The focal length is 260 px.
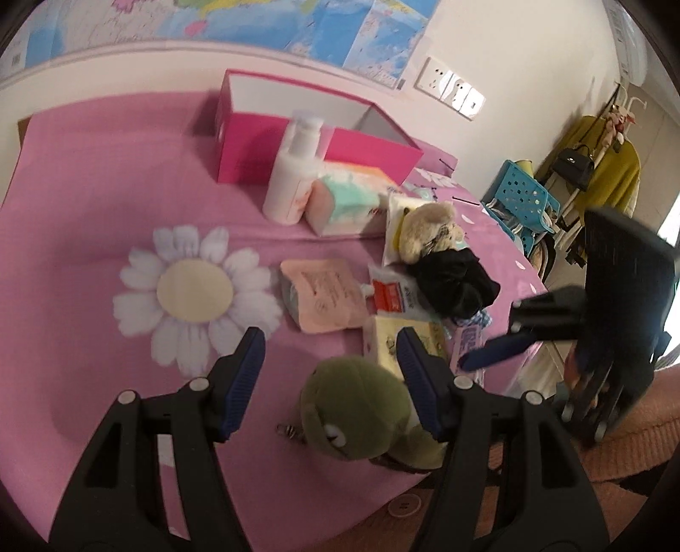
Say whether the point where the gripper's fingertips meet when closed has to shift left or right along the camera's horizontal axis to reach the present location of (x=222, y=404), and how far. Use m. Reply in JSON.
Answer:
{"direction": "left", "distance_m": 0.034}

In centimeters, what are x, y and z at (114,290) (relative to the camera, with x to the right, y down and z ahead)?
(-16.2, 1.6, 14.7)

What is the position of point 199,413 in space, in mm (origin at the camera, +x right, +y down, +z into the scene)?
(-39, 43, 63)

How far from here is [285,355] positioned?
177mm

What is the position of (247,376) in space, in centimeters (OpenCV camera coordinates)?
(-3.2, 4.2, 9.2)

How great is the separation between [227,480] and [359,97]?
531mm

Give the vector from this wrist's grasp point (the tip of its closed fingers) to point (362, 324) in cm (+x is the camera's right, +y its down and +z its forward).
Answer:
(2.7, 1.1, 8.0)

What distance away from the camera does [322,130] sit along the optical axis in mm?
206

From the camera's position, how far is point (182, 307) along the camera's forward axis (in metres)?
0.166

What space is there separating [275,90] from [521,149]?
0.925m

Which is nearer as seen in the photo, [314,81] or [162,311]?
[162,311]

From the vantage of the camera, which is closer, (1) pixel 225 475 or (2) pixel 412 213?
(1) pixel 225 475

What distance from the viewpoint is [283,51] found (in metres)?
0.313

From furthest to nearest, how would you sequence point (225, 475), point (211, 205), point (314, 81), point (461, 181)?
point (461, 181), point (314, 81), point (211, 205), point (225, 475)

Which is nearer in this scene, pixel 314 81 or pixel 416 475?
pixel 416 475

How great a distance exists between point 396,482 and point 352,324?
131mm

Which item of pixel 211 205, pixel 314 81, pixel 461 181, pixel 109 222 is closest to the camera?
pixel 109 222

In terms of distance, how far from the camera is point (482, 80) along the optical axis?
0.452m

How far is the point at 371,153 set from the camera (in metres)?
0.314

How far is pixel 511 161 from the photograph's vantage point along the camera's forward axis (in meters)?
0.732

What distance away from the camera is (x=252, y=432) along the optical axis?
13.2cm

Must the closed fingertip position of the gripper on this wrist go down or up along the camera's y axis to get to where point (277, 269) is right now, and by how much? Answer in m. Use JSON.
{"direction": "up", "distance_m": 0.034}

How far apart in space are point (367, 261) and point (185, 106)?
0.362 metres

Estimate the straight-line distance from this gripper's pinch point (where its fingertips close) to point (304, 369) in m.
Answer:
0.060

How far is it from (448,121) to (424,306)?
551 mm

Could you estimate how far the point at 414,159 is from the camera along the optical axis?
0.350m

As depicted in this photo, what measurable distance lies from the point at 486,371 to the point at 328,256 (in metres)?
0.215
